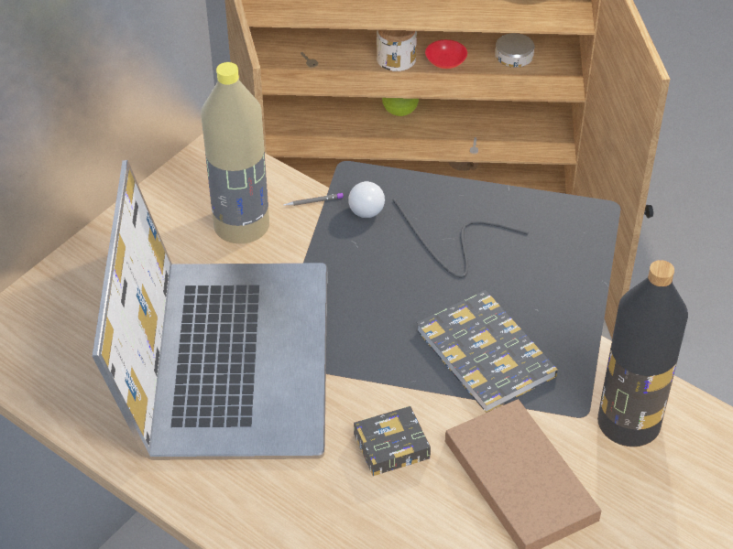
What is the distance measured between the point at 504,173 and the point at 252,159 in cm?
144.5

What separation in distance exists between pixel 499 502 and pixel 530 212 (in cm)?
57.0

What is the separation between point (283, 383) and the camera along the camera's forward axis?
2.054 metres

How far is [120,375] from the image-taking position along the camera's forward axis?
1.889m

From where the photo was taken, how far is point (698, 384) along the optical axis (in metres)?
3.063

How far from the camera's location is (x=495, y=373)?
205.9 centimetres

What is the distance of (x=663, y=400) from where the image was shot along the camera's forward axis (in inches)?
76.26

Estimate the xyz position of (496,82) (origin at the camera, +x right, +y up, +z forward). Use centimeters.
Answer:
(28.1, 41.6, 316.0)

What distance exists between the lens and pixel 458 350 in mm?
2087

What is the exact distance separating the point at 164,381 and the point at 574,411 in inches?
22.72

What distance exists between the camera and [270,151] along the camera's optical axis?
10.766 ft

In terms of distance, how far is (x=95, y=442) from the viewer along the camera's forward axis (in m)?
2.001

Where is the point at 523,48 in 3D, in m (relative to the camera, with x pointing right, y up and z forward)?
(0.343, 0.493, 3.184)

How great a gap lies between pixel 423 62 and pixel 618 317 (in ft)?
4.790

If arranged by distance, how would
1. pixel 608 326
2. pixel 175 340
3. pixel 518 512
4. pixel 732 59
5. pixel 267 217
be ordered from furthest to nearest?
pixel 732 59, pixel 608 326, pixel 267 217, pixel 175 340, pixel 518 512

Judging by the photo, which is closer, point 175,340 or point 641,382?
point 641,382

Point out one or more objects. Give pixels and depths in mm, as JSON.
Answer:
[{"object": "box", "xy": [522, 477], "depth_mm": 1928}]

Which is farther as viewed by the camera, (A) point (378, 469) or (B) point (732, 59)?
(B) point (732, 59)
